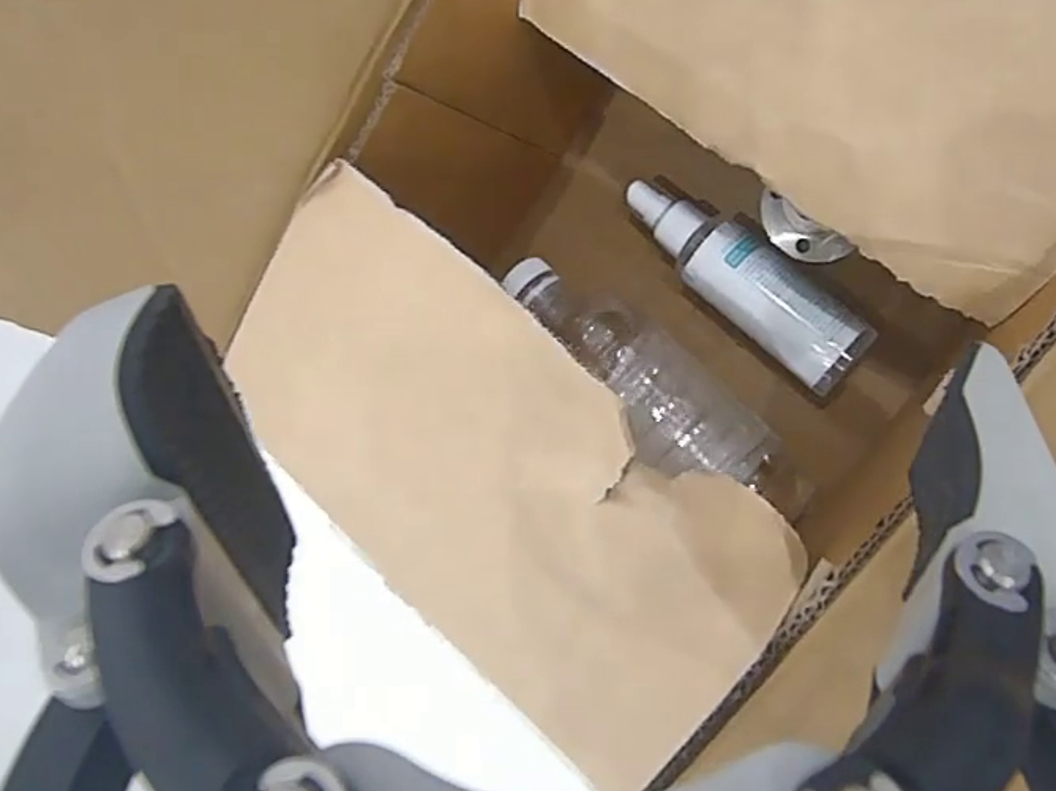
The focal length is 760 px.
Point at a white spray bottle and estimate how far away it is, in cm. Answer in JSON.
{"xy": [761, 289], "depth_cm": 35.1}
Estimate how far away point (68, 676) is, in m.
0.076
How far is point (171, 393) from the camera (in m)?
0.096
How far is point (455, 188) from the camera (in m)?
0.374
